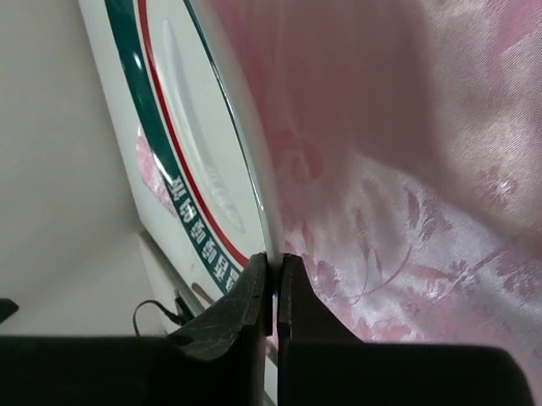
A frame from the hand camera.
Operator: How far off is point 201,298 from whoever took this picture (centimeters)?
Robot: around 55.2cm
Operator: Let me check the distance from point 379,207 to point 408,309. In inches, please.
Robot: around 1.8in
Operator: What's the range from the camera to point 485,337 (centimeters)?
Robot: around 14.3cm
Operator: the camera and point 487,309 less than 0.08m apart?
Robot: no
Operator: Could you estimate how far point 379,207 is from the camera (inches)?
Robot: around 6.8in
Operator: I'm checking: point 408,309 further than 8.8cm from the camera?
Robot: yes
